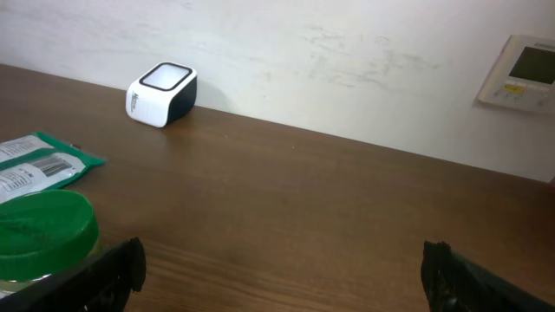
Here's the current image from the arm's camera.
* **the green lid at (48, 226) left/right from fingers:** left by 15.7cm
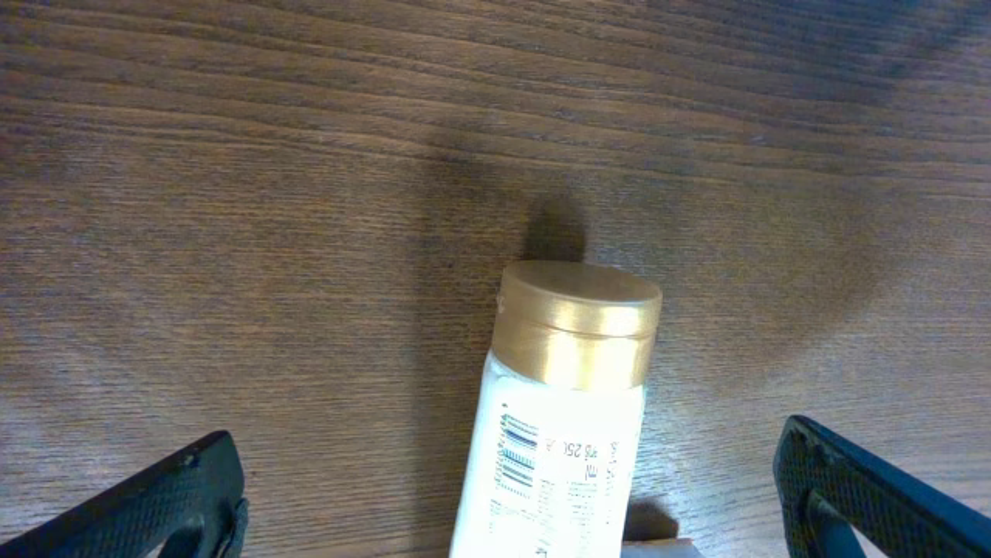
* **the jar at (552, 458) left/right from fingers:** right by 1.6cm
